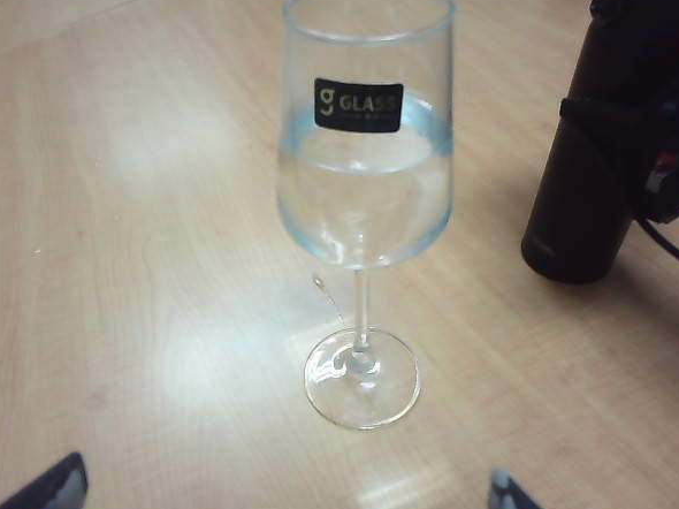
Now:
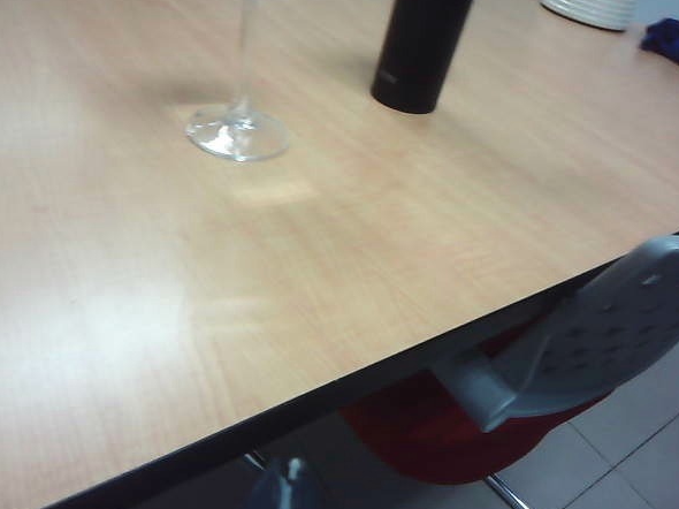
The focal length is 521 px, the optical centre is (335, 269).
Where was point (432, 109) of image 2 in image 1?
[601, 277]
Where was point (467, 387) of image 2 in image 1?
out of view
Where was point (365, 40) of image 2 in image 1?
[514, 147]
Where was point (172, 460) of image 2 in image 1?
out of view
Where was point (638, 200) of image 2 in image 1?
out of view
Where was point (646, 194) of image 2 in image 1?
out of view
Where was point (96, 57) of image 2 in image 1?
[215, 262]
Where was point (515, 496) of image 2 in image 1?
out of view
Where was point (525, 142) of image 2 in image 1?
out of view
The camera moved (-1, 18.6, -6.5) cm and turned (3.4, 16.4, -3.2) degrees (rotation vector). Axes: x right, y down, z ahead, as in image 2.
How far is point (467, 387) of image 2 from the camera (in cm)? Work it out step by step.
Match in image 1: out of view, so can't triangulate
Depth ≈ 42.5 cm
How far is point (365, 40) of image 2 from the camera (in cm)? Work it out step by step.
Match in image 1: (514, 147)
Lens distortion: small
Corrected for the turn = (514, 147) rotated by (-3.4, -16.4, 3.2) degrees = (362, 191)
Shift in y = 191 - 40 = 151 px
Pixels from centre = 191 - 269 = -78 px
Depth = (focal length * move down - pixels from centre * move ahead) / shift = (521 * 18.6 - (-78) * (-6.5)) / 151 = (9690.6 - 507) / 151 = 9183.6 / 151 = 60.8 cm
